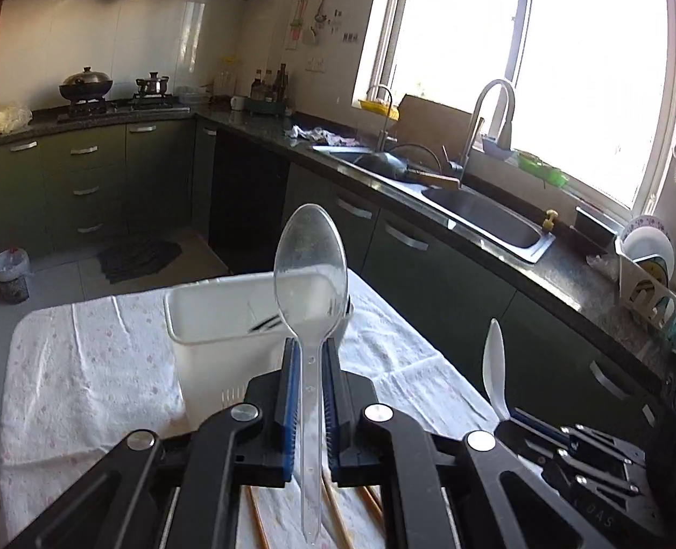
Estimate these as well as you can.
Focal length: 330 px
Between the point at (505,316) and the point at (310,19), the nearer to the camera turns out to be the point at (505,316).
The point at (367,34) and the point at (310,19) are 17.5 inches apart.
The depth of the point at (149,66) is 61.7 inches.
The point at (547,335) sits 23.5 inches from the camera.
The point at (477,189) is at a depth of 45.2 inches.
The actual distance between the point at (77,96) and the point at (477,189) is close to 77.5 inches.
Seen from the camera, the point at (77,96) lies at a depth of 44.7 inches.
